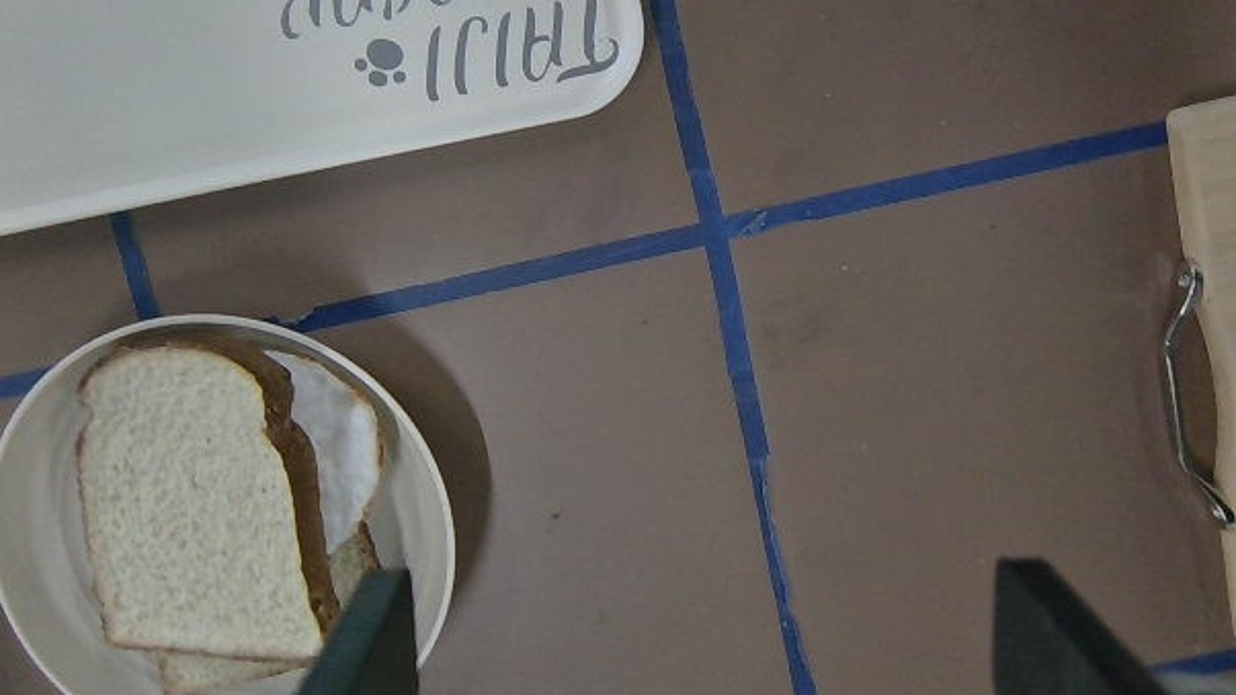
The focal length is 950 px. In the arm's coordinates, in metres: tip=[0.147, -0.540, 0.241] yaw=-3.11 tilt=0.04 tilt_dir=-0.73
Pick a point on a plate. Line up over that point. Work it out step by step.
Plate: at (42, 575)
Spot straight below the gripper: (675, 330)
Error right in the picture ≈ -0.280 m
Error up in the picture ≈ -0.102 m
Picture right, in the arm's axes = (cos(yaw), sin(yaw)) = (cos(-3.11), sin(-3.11)) = (-1.000, -0.032)
Picture up, in the arm's axes = (-sin(yaw), cos(yaw)) = (0.032, -1.000)
Move = error right × picture right + error up × picture up = -0.280 × (-1.000, -0.032) + (-0.102) × (0.032, -1.000) = (0.277, 0.111) m
Target = tip + move = (0.147, -0.540) + (0.277, 0.111) = (0.424, -0.429) m
Distance to move = √(0.277² + 0.111²) = 0.298 m
Already lined up (within 0.02 m)? 0.298 ≥ 0.02, so no
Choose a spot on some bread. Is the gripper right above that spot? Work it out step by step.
Bread: at (197, 468)
Spot straight below the gripper: (675, 330)
Error right in the picture ≈ -0.191 m
Error up in the picture ≈ -0.045 m
Picture right, in the arm's axes = (cos(yaw), sin(yaw)) = (cos(-3.11), sin(-3.11)) = (-1.000, -0.032)
Picture up, in the arm's axes = (-sin(yaw), cos(yaw)) = (0.032, -1.000)
Move = error right × picture right + error up × picture up = -0.191 × (-1.000, -0.032) + (-0.045) × (0.032, -1.000) = (0.190, 0.051) m
Target = tip + move = (0.147, -0.540) + (0.190, 0.051) = (0.337, -0.489) m
Distance to move = √(0.190² + 0.051²) = 0.197 m
Lined up (within 0.02 m)? 0.197 ≥ 0.02, so no
